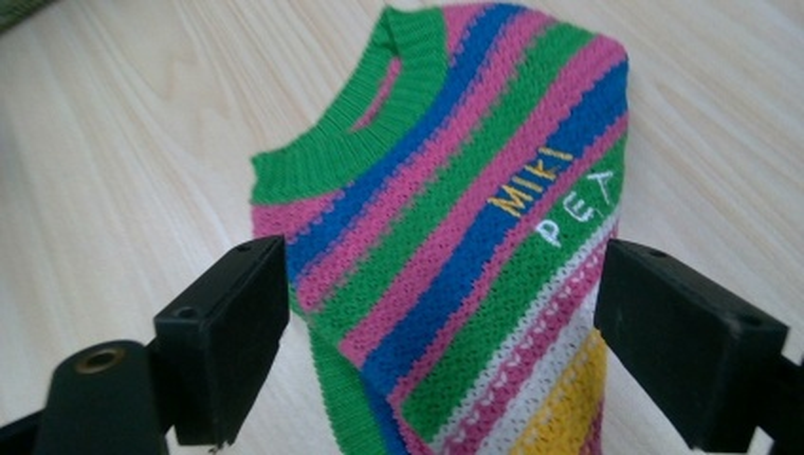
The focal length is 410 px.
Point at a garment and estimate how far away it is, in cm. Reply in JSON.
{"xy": [438, 198], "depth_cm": 15.6}
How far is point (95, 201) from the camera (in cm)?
20.3
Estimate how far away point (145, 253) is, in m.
0.192
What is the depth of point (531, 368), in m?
0.119
